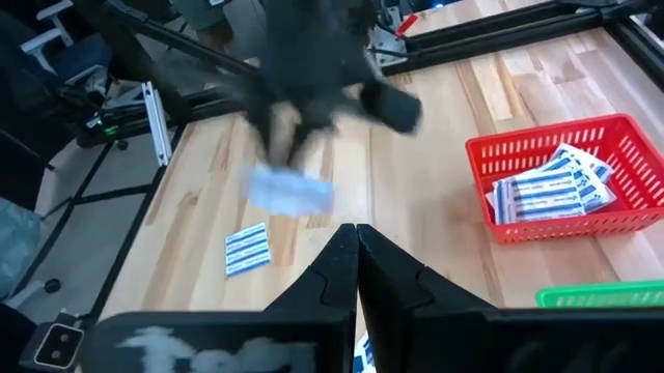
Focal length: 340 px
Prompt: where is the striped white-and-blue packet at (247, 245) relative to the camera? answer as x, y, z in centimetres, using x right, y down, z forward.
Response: [-10.7, 8.1, 44.8]

